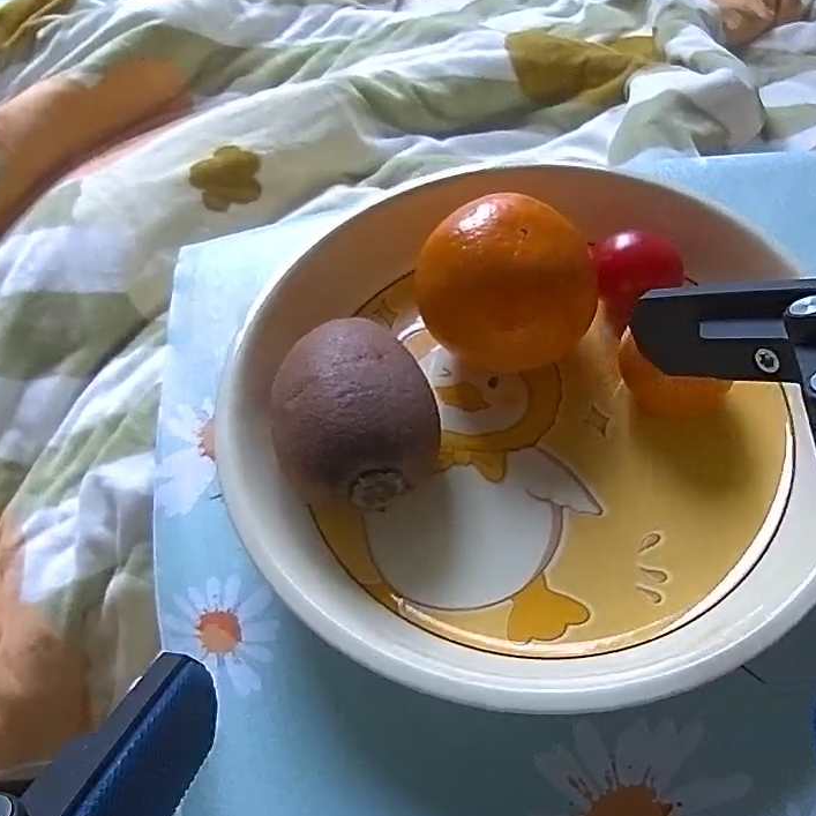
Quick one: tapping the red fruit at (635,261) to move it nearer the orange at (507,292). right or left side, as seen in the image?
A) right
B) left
A) right
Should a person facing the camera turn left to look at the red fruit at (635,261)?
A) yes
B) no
A) yes
